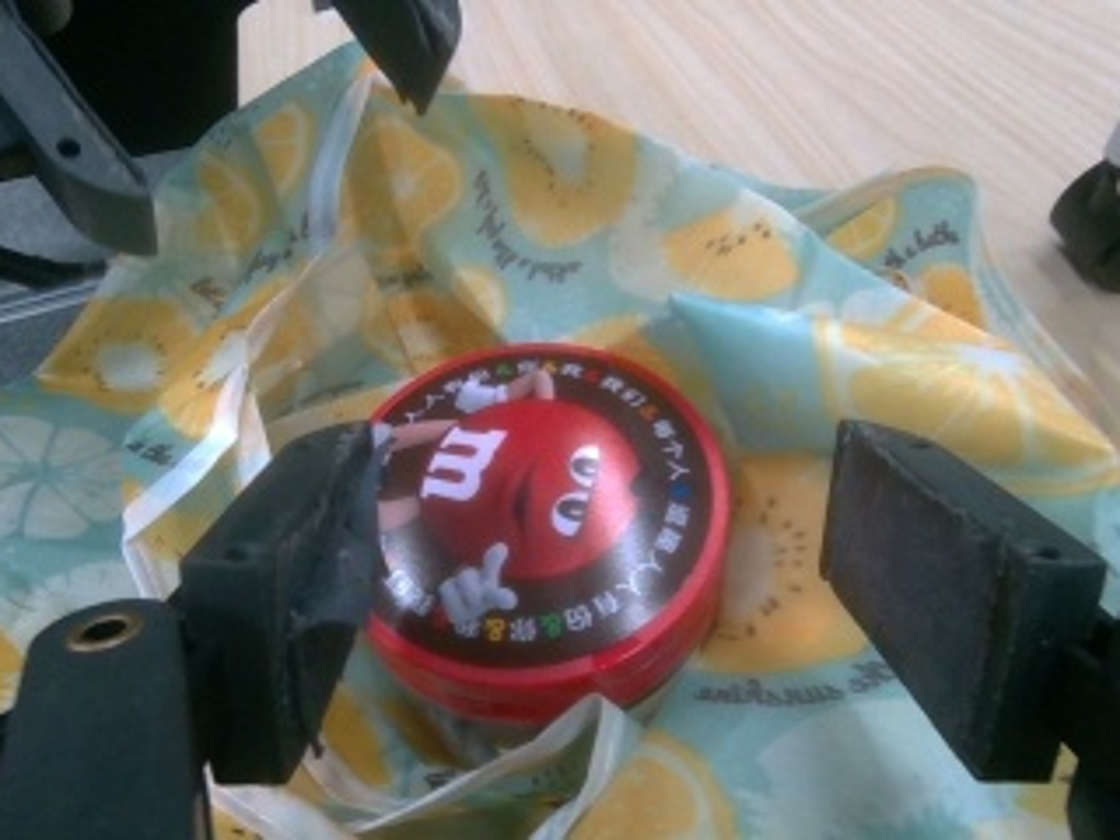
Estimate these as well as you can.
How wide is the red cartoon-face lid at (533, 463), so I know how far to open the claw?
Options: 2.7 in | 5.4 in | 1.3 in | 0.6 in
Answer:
1.3 in
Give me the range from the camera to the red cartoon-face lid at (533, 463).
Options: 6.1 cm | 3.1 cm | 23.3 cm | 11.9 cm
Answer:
11.9 cm
